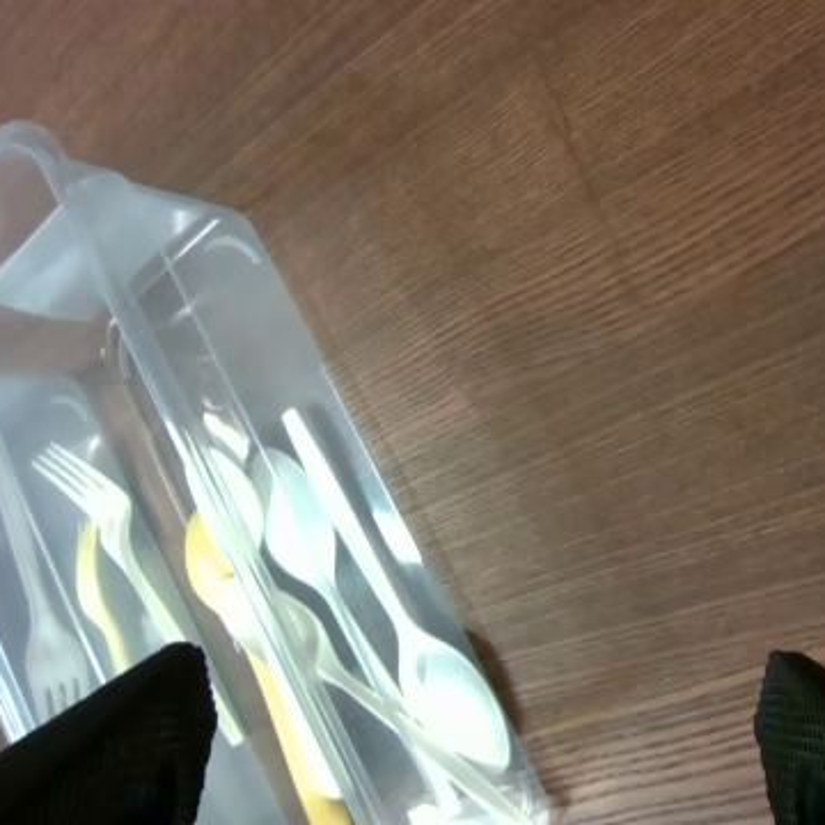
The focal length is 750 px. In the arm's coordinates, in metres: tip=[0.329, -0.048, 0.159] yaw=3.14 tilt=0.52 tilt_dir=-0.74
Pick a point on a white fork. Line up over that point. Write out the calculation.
White fork: pixel (74, 477)
Spot straight below the gripper: (685, 473)
Error right in the picture ~ -0.304 m
Error up in the picture ~ -0.024 m
Picture right, in the arm's axes = (cos(yaw), sin(yaw)) = (cos(3.14), sin(3.14)) = (-1.000, 0.002)
Picture up, in the arm's axes = (-sin(yaw), cos(yaw)) = (-0.002, -1.000)
Move = error right * picture right + error up * picture up = -0.304 * (-1.000, 0.002) + (-0.024) * (-0.002, -1.000) = (0.304, 0.023) m
New position = tip + move = (0.329, -0.048) + (0.304, 0.023) = (0.633, -0.025) m
Distance to move = sqrt(0.304**2 + 0.023**2) = 0.305 m
Lined up before moving (within 0.02 m)? 0.305 >= 0.02, so no
